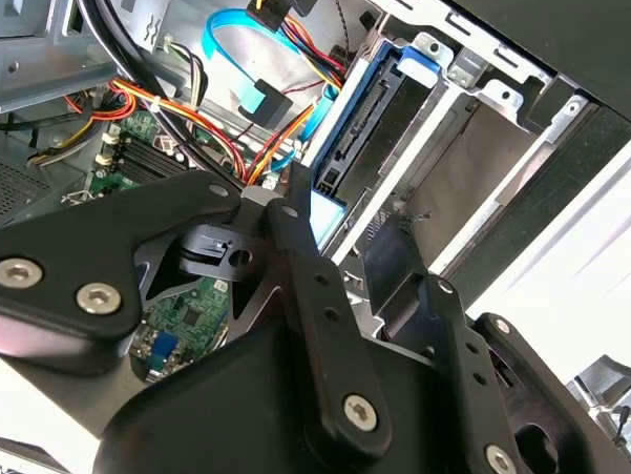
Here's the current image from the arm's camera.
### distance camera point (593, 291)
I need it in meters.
0.398 meters or so.

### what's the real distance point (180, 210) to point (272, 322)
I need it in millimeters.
Best guess: 33 millimeters.

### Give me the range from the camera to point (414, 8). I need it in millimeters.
150 millimeters or so.

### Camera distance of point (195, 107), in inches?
10.9 inches.

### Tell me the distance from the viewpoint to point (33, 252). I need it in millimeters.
66 millimeters or so.

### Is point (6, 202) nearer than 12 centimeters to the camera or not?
no

